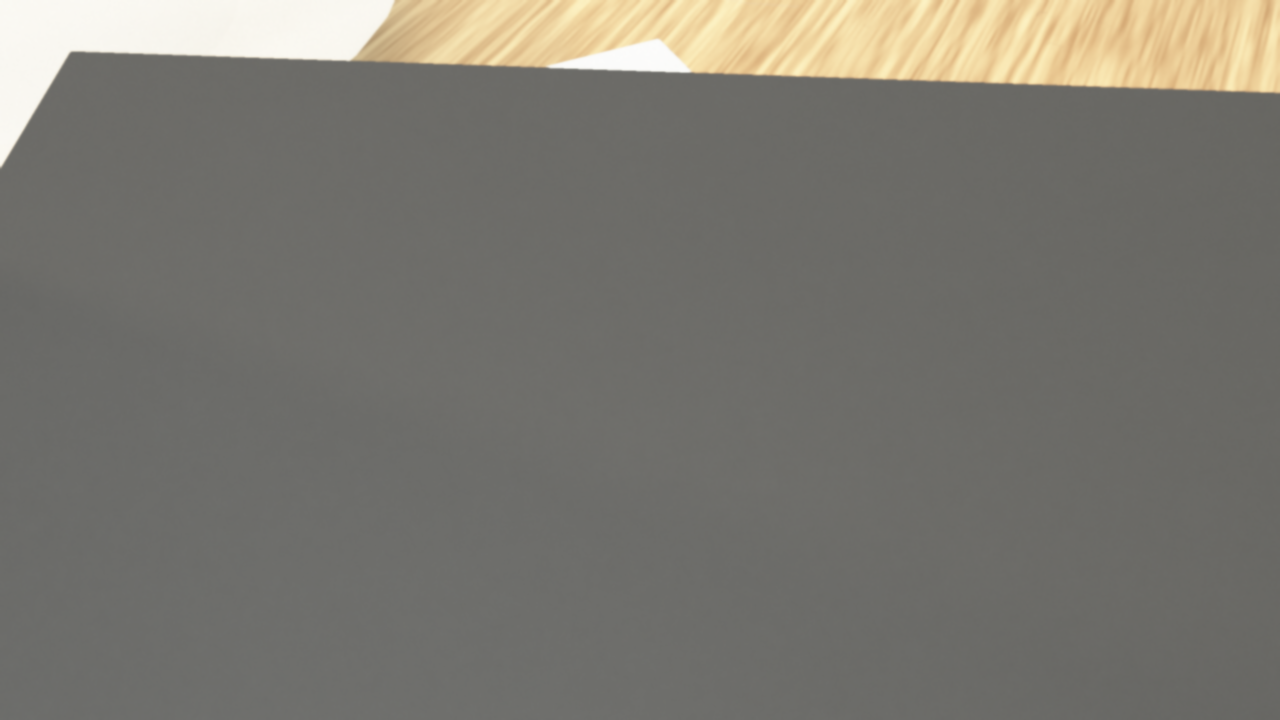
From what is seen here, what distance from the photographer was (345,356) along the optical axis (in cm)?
13.6

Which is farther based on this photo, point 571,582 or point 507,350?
point 507,350

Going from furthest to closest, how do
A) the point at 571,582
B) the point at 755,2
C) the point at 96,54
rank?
the point at 755,2
the point at 96,54
the point at 571,582

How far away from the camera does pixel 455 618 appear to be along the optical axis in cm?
11.3

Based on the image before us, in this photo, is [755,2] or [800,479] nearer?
[800,479]

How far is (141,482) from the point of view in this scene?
12.3 cm

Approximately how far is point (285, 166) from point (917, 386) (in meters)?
0.081

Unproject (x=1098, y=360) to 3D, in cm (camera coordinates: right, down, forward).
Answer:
(5.0, 0.0, 14.0)

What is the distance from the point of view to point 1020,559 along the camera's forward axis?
0.120 meters

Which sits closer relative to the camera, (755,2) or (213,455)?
(213,455)

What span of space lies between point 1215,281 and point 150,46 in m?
0.272

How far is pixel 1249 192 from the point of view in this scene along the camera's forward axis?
0.163 metres

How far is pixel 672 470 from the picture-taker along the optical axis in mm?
127

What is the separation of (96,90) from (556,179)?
0.063 m

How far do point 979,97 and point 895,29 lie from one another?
0.191 meters

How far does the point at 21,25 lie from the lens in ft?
1.096

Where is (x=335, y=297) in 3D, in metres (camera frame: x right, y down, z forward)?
(-0.034, -0.007, 0.143)

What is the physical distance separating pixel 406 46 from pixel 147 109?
18.2cm

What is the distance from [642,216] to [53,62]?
23.0cm

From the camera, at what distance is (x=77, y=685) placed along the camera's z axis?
0.352 ft

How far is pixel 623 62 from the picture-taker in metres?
0.246

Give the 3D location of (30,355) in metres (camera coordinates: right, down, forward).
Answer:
(-0.063, 0.000, 0.134)

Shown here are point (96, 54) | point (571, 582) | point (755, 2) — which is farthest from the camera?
point (755, 2)
